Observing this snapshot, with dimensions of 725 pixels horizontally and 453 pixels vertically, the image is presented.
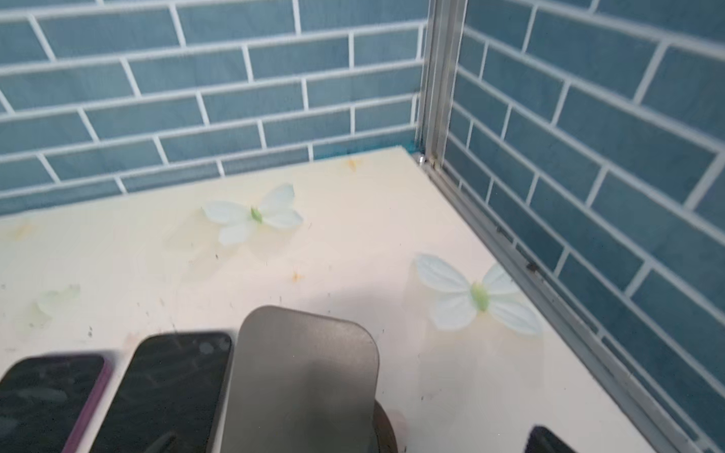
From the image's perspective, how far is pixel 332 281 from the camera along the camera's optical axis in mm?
308

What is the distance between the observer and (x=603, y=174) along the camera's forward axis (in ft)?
0.966

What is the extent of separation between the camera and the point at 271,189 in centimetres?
41.6

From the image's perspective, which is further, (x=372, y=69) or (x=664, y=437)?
(x=372, y=69)

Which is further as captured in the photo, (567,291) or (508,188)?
(508,188)

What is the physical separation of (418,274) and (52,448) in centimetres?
28.2

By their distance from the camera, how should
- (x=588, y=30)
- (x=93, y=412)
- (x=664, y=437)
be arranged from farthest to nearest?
(x=588, y=30) → (x=664, y=437) → (x=93, y=412)

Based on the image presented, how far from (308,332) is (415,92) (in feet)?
1.382

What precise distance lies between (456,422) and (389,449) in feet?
0.158

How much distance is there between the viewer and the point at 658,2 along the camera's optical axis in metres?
0.242

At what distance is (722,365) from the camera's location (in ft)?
0.757

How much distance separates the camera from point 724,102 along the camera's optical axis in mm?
214

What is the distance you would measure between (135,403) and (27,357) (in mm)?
99

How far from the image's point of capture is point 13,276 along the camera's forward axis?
310mm

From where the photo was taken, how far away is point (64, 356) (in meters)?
0.238

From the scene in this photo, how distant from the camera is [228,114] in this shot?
1.418ft

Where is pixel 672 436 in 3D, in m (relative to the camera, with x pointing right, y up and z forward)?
(0.225, -0.144, 0.249)

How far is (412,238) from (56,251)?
0.363 m

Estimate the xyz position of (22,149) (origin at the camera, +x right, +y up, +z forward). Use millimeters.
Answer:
(-387, 81, 381)

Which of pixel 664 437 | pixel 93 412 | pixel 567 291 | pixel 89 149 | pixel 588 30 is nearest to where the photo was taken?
pixel 93 412

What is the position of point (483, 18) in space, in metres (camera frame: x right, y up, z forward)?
(0.135, 0.219, 0.411)

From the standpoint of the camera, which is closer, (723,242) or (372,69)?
(723,242)

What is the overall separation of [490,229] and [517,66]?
0.172m
